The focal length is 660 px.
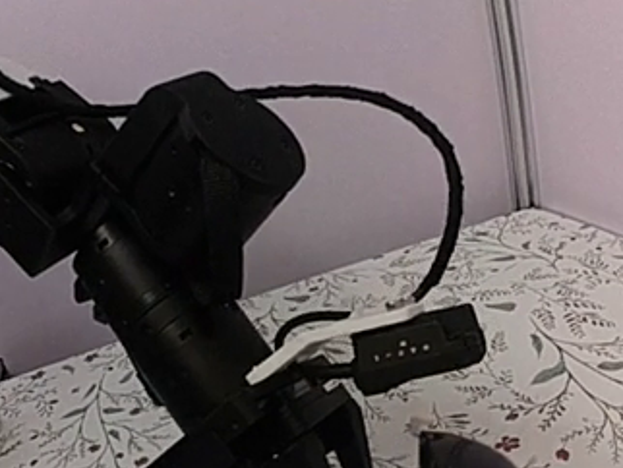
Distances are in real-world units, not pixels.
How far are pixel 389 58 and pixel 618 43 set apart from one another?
28.1cm

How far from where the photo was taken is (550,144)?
2.736 ft

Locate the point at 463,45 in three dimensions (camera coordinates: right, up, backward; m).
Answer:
(0.199, 0.254, -0.841)

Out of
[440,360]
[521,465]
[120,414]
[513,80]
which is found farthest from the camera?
[513,80]

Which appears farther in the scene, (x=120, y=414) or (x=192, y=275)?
(x=120, y=414)

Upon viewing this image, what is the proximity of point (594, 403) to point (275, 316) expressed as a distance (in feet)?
1.167

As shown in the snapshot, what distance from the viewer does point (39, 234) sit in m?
0.282

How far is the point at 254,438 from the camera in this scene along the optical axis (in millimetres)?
256

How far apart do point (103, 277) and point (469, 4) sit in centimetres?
69.8

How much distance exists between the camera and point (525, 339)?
1.752 feet

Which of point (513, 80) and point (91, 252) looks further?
point (513, 80)

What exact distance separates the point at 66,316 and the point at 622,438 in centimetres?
61.5

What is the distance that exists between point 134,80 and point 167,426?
1.283ft

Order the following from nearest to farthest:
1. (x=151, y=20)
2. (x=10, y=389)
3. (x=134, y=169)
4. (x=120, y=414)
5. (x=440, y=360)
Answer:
(x=440, y=360), (x=134, y=169), (x=120, y=414), (x=10, y=389), (x=151, y=20)

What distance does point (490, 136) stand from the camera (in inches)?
34.83

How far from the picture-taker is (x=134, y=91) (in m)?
0.713

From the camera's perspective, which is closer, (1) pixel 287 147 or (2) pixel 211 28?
(1) pixel 287 147

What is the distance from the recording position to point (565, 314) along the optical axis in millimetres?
562

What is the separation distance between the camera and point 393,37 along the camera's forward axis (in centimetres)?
80.5

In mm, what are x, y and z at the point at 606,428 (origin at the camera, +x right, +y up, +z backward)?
(199, -127, -399)

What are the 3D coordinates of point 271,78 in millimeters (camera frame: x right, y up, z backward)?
(-47, 184, -764)

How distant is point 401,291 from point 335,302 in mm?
70

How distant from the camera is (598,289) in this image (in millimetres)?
593
